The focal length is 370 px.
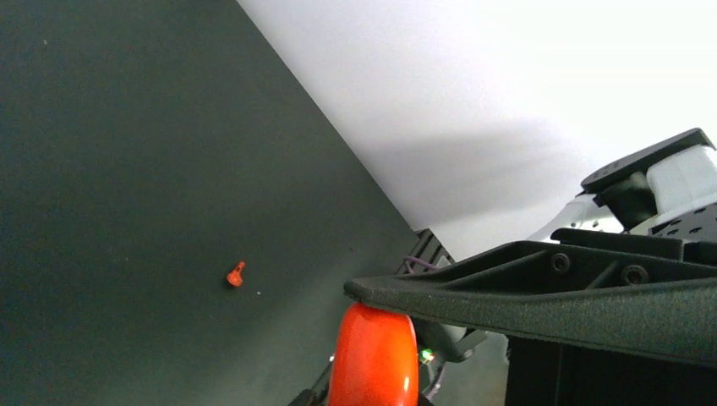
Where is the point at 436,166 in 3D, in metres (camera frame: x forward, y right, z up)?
(0.741, 0.151, 0.080)

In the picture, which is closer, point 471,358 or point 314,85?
point 471,358

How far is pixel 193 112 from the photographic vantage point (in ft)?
1.652

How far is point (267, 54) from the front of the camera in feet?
2.334

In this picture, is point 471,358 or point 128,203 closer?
point 128,203

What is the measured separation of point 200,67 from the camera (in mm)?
562

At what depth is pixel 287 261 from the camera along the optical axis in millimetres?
481

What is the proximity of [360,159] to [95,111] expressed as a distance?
1.650 feet

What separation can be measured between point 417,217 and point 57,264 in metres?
0.623

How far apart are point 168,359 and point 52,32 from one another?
15.47 inches

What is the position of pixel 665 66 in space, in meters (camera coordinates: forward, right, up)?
(0.531, 0.443, 0.204)

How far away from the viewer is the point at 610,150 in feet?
1.965

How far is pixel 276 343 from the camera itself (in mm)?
413

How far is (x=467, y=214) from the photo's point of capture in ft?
2.453

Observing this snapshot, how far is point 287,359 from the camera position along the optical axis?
0.413m

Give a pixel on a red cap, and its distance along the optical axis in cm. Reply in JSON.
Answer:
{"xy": [372, 356], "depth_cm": 9.5}

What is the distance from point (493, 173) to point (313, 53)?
444mm

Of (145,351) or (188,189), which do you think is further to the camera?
(188,189)
